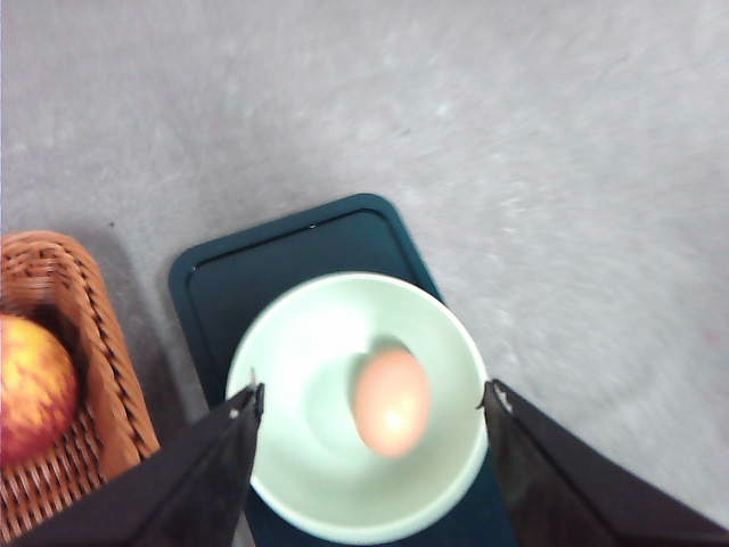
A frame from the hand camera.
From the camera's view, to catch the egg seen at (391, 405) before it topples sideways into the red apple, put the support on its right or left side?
left

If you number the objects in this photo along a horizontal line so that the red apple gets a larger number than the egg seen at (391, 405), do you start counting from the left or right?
right

